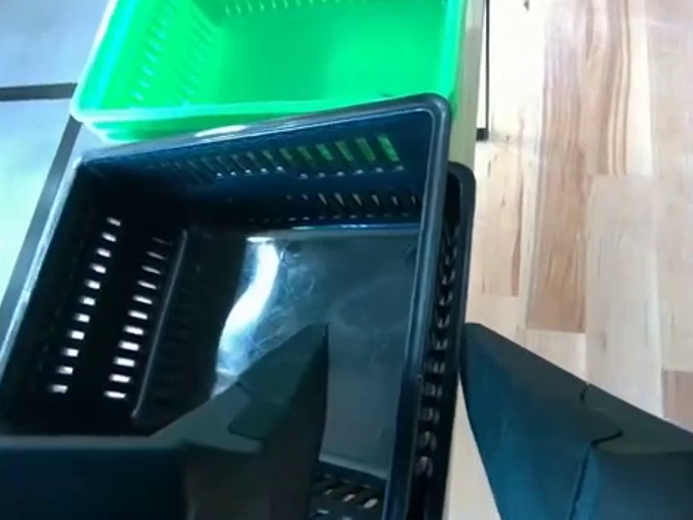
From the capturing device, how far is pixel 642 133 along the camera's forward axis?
0.351m

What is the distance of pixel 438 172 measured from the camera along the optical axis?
0.135 meters

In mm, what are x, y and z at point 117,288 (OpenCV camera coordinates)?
(-100, 13, 211)

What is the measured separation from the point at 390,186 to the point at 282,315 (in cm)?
7.3

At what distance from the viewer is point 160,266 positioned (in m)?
0.227

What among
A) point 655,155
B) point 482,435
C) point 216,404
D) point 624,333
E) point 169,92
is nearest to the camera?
point 216,404

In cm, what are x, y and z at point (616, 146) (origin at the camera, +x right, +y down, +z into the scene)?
(20.4, -8.5, 35.4)

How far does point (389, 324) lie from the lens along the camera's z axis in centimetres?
18.8

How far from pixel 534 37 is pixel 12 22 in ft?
8.090

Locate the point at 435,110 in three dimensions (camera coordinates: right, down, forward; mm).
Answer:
(27, -45, 143)

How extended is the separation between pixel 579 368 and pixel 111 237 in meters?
0.287

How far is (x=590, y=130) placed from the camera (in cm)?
36.3

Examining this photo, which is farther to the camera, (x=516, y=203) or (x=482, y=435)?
(x=516, y=203)

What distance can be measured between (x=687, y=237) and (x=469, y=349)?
1.005 feet

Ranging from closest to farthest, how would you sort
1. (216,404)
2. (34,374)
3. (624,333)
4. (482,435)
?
(216,404) < (482,435) < (34,374) < (624,333)

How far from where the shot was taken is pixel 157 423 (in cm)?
20.9

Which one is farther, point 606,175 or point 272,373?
point 606,175

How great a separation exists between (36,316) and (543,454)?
18.6cm

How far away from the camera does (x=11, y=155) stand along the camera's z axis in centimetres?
180.7

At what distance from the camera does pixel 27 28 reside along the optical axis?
6.701ft

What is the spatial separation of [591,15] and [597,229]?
198mm

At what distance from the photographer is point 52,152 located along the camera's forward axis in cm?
174.8

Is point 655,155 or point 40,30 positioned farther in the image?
point 40,30
